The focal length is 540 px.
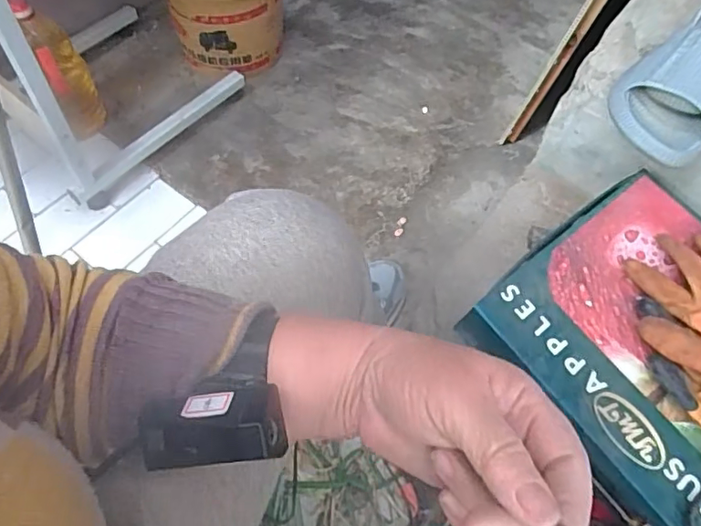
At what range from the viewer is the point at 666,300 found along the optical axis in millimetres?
568

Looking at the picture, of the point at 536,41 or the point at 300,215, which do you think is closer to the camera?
the point at 300,215

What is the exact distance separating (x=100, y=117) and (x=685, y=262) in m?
1.006

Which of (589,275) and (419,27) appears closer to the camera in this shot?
(589,275)

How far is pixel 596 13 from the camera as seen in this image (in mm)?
780

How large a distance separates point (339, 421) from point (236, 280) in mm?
132

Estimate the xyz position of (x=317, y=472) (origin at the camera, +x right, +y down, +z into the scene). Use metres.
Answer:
(-0.047, 0.277, 0.749)

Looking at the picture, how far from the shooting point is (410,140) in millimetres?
1053

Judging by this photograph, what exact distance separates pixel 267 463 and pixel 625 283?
42.3 centimetres

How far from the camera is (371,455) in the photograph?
2.542ft

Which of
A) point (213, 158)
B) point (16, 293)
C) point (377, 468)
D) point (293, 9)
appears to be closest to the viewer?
point (16, 293)

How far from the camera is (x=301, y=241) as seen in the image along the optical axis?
1.301 feet

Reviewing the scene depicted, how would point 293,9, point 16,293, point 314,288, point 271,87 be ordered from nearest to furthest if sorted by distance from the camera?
point 16,293
point 314,288
point 271,87
point 293,9

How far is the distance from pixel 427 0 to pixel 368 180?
561 mm

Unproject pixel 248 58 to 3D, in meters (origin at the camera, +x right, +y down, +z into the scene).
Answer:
(-0.209, -0.416, 1.066)

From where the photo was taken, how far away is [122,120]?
103.3 centimetres

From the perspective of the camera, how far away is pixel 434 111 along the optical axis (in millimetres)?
1092

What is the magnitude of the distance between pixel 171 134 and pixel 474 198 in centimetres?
57.8

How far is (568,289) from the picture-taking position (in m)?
0.597

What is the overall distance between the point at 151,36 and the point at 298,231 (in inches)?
39.19

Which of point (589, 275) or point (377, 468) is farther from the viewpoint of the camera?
point (377, 468)

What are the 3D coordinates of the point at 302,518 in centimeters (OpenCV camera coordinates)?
(-6.6, 33.2, 74.0)

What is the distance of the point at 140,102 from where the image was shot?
3.557 feet
